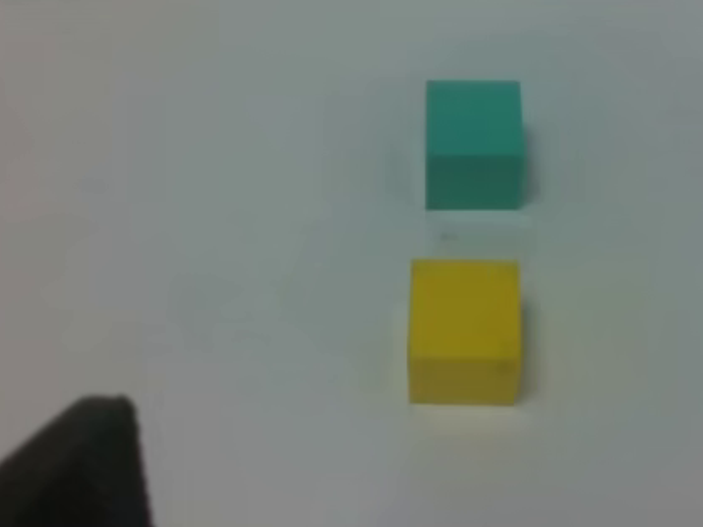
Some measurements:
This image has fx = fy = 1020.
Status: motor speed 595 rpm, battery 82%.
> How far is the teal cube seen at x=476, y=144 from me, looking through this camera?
16.2 in or so.
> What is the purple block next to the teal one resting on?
The block is yellow, not purple; it's on a pale surface.
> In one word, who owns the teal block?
Unknown
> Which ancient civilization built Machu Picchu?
Machu Picchu was built by the Inca.
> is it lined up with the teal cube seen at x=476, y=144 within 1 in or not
no
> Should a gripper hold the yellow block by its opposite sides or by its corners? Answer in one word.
Sides
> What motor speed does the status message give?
The motor speed is given as 595 rpm.
